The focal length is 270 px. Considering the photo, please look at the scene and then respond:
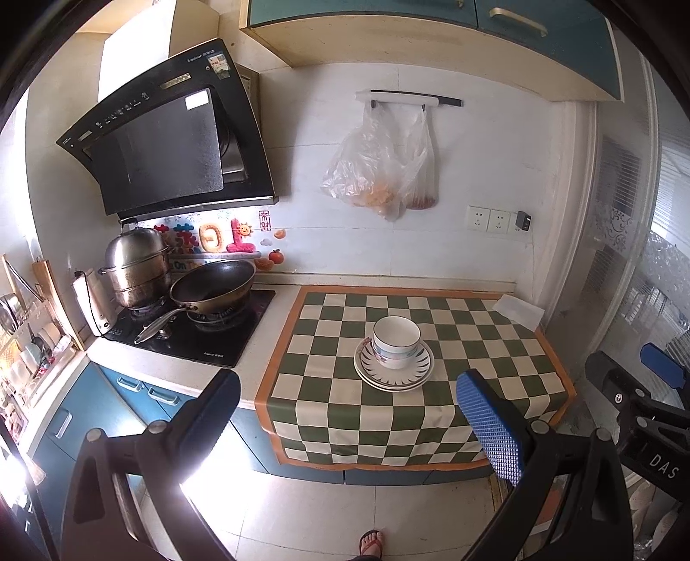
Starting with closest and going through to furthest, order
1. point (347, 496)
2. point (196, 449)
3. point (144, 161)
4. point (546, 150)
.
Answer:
1. point (196, 449)
2. point (144, 161)
3. point (546, 150)
4. point (347, 496)

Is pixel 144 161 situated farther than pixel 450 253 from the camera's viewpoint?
No

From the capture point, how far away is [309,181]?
83.1 cm

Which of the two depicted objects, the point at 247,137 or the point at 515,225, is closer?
the point at 247,137

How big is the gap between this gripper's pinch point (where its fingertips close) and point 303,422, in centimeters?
52.9

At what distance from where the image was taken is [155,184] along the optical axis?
0.623 metres

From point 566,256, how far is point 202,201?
4.323 ft

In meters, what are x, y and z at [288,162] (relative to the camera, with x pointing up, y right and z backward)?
(0.437, -0.198, -0.799)

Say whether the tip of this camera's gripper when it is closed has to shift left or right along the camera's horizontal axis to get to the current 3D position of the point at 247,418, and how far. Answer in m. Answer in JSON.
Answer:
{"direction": "left", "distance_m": 0.279}

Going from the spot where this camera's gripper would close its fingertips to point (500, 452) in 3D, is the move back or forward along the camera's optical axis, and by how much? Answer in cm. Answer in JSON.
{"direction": "back", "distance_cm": 5.9}

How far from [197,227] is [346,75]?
812mm

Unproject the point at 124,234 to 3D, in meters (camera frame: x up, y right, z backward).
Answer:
(0.209, -0.802, -0.683)

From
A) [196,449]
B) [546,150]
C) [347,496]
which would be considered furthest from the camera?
[347,496]

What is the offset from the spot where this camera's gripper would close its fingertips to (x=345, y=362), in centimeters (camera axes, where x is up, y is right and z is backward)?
(-15.3, -0.5, -56.2)

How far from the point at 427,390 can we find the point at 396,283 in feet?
1.634

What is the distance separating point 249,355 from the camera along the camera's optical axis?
70.5cm

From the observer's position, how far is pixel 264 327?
0.815 meters

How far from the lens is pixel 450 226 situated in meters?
0.877

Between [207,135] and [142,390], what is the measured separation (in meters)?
0.828

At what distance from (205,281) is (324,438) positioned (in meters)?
0.664

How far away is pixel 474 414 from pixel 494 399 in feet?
0.043

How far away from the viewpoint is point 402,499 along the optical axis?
913 millimetres

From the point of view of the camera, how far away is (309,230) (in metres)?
0.932

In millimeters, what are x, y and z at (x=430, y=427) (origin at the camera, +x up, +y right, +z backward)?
(-329, 203, -560)

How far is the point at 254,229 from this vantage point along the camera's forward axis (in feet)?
3.089

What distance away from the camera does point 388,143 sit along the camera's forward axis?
66.4 centimetres

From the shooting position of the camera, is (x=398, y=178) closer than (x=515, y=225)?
Yes
